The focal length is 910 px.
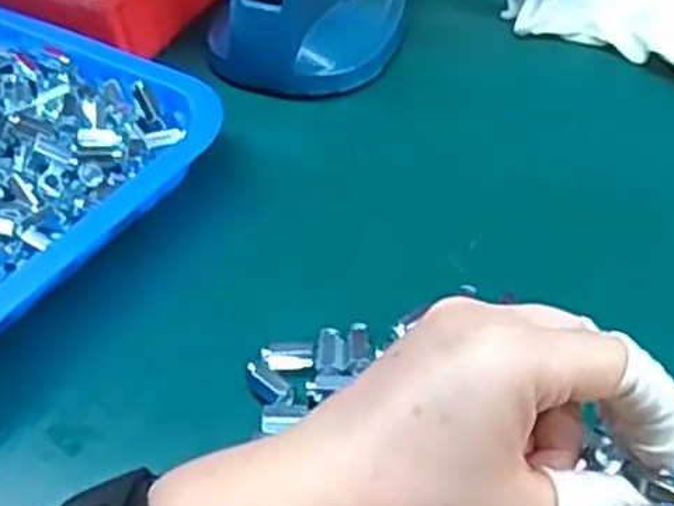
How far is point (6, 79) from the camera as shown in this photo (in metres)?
0.490

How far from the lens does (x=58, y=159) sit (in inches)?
17.92

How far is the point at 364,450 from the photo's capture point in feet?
0.781

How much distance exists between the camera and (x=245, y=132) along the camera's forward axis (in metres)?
0.495

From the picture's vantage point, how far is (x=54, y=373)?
391 mm

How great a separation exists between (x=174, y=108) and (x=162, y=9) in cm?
8.8

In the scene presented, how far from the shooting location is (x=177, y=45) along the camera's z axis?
0.565 meters

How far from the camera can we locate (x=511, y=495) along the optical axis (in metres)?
0.244

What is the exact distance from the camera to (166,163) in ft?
1.412

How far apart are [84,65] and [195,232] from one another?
0.419 feet

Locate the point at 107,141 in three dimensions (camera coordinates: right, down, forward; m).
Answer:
(-0.115, -0.055, 0.467)

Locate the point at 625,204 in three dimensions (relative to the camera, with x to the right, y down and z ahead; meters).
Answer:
(0.143, -0.024, 0.447)

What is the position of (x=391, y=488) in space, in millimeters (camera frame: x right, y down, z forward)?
(14, 61, 231)

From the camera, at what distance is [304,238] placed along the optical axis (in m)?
0.437
